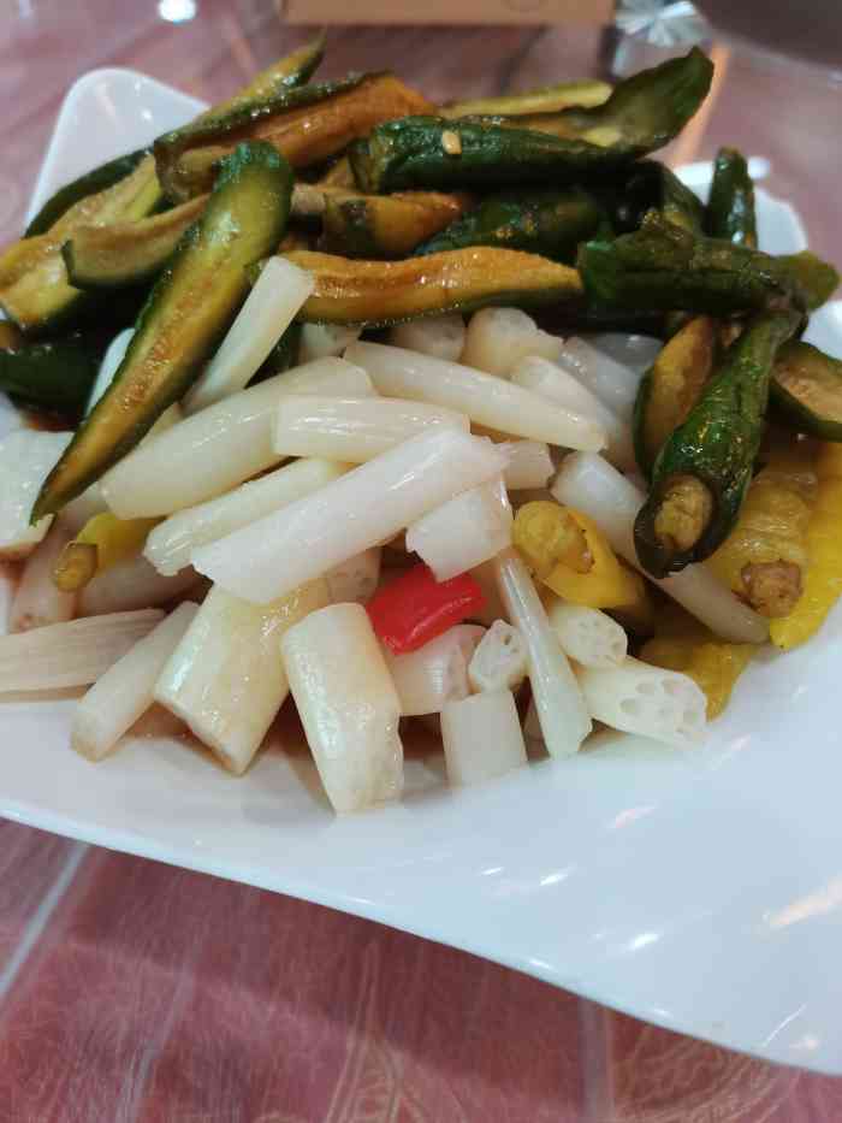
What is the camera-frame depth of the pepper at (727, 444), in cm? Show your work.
Opposite edges: (754, 318), (667, 576)
Real span across the line of sight ≈ 7.7 cm
Span in pixels = sqrt((754 - 667)^2 + (576 - 318)^2) = 272 px
Focal length ≈ 840 px
Depth = focal length * real span / span in pixels = 840 * 7.7 / 272 = 23.8 cm
